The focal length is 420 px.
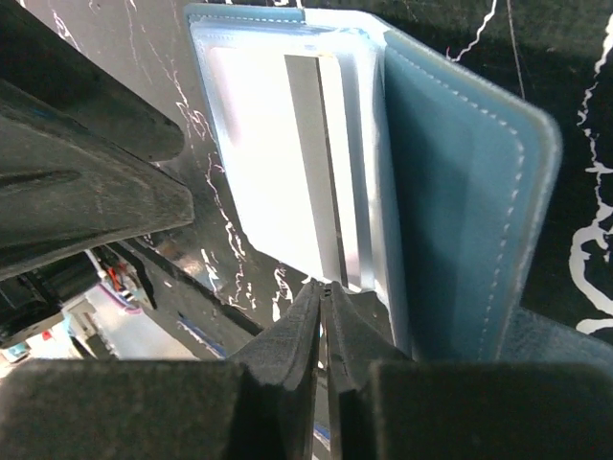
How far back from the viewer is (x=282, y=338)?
0.09 metres

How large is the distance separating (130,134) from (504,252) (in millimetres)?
141

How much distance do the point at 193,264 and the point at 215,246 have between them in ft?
0.17

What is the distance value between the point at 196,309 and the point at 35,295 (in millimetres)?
173

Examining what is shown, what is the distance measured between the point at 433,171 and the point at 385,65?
3.3 centimetres

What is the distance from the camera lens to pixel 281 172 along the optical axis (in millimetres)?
146

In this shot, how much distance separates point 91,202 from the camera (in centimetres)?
12.1

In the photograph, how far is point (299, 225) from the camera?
15.8cm

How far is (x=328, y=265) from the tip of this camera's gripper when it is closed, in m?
0.01

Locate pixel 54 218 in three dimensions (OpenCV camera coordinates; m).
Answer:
(-0.071, -0.003, 0.120)

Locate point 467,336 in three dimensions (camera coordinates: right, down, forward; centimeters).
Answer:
(3.6, 2.4, 9.0)

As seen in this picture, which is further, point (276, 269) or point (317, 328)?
point (276, 269)

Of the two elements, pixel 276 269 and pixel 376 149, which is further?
pixel 276 269

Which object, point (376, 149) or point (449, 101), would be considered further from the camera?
point (376, 149)

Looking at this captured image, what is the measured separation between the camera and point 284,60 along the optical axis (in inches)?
4.68

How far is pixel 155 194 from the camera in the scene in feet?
0.41

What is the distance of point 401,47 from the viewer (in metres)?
0.10

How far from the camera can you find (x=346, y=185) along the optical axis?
0.435 ft

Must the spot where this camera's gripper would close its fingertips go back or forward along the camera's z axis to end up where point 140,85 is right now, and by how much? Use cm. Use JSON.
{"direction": "forward", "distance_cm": 6.9}

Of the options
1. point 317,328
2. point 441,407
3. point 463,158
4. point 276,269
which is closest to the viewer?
point 441,407

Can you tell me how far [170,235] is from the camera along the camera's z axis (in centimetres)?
30.7

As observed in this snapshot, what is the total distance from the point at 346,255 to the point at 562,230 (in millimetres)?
70

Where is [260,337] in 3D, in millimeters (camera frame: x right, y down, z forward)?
(-10, 24, 92)

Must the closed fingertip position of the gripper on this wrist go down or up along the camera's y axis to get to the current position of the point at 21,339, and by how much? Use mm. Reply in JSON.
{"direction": "down", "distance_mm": 84}

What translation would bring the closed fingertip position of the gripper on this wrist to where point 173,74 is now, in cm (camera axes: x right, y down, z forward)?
(-6.5, -9.1, 4.2)

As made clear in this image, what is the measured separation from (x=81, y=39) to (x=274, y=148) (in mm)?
164

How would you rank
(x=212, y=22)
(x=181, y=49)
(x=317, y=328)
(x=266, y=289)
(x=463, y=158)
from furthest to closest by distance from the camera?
(x=266, y=289)
(x=181, y=49)
(x=212, y=22)
(x=317, y=328)
(x=463, y=158)
